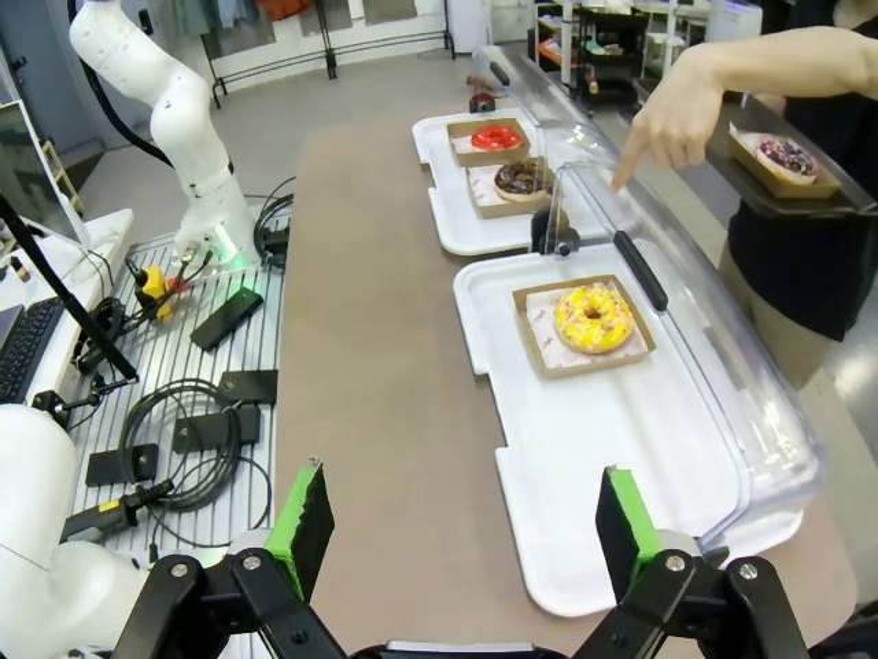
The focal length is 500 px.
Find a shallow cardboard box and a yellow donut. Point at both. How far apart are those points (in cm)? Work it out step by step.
Shallow cardboard box: pixel (519, 295), depth: about 61.8 cm
Yellow donut: pixel (593, 316), depth: about 59.8 cm
Offset across the image: about 9.5 cm
Depth offset = 61.8 - 59.8 = 2.0 cm
Distance = sqrt(offset across the image^2 + depth offset^2) = sqrt(9.5^2 + 2.0^2) = 9.7 cm
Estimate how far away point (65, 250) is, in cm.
102.6
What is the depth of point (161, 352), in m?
0.865
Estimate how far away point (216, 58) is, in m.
3.445
